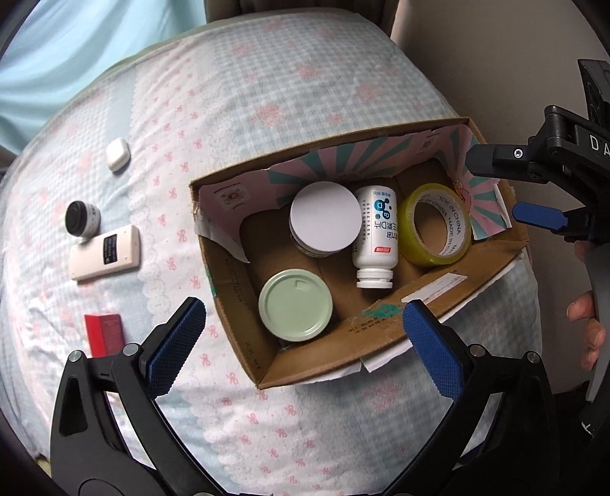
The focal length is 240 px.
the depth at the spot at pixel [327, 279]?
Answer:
approx. 0.266 m
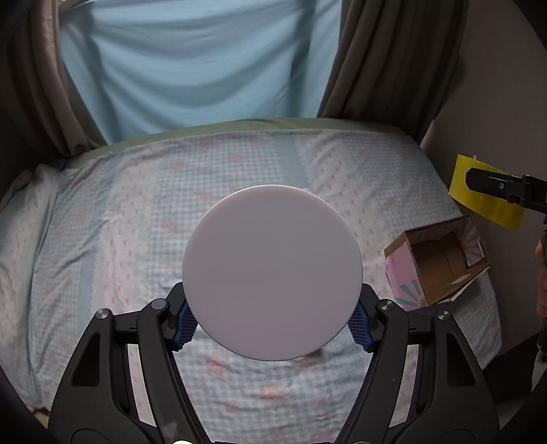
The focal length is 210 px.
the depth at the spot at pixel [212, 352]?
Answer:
approx. 0.321 m
